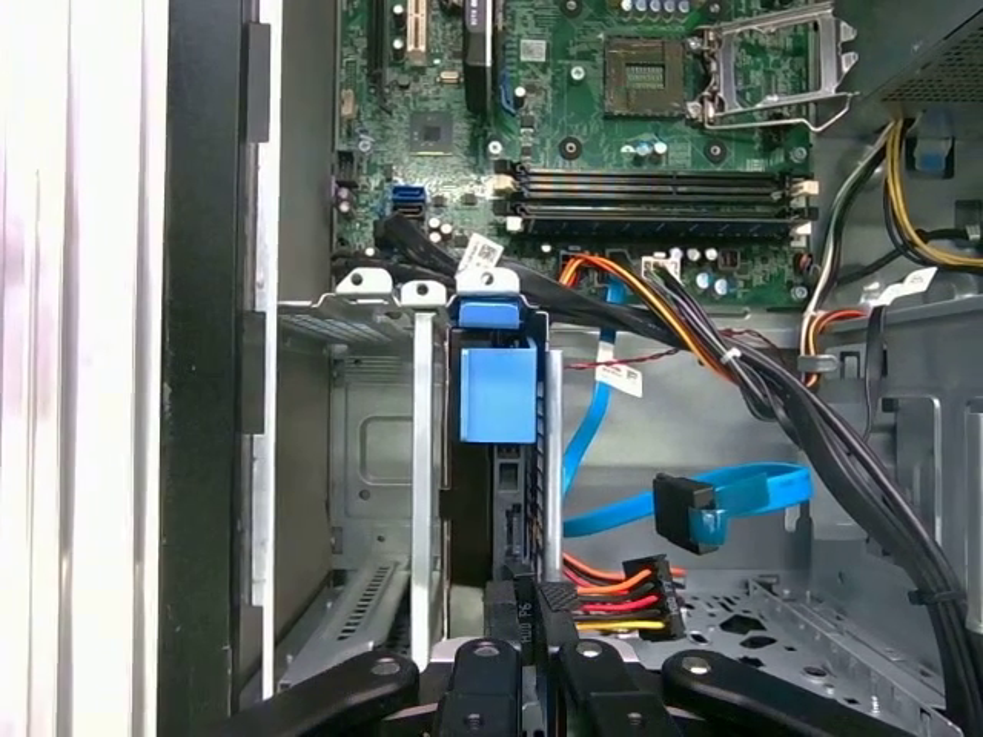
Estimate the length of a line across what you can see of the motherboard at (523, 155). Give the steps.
Actual size ≈ 24.0 cm
Edges: (338, 155), (810, 155)
Apparent size = 810 - 338 = 472 px
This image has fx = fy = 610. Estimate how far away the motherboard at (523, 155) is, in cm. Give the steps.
Distance = focal length × actual size / apparent size = 610 × 24.0 / 472 = 31.0 cm
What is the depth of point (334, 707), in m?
0.10
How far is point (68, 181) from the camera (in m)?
0.33
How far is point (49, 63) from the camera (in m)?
0.33
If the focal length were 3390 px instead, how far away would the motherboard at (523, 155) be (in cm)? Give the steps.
Distance = focal length × actual size / apparent size = 3390 × 24.0 / 472 = 172.4 cm
